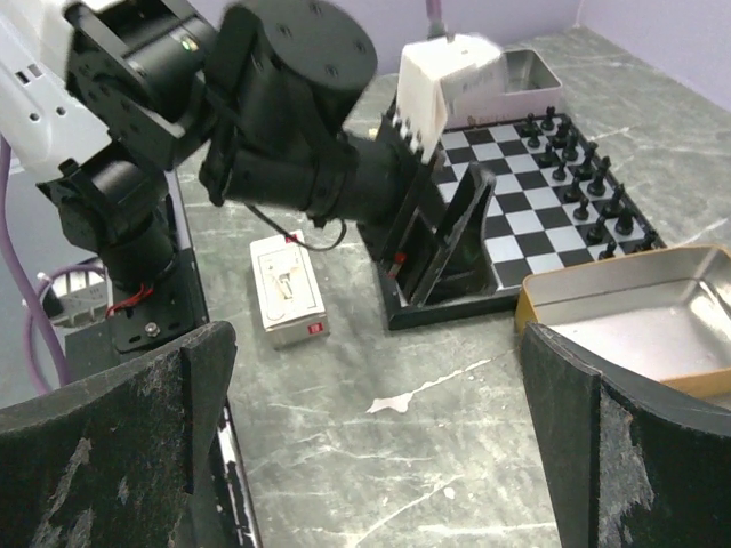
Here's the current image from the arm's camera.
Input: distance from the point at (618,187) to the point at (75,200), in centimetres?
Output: Estimated: 49cm.
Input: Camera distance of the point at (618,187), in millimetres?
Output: Around 480mm.
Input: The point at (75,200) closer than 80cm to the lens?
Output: yes
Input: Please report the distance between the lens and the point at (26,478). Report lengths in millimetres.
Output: The point at (26,478) sits about 69mm away.
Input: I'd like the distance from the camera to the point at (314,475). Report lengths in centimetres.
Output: About 37cm from the camera.
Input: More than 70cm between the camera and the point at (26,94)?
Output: no
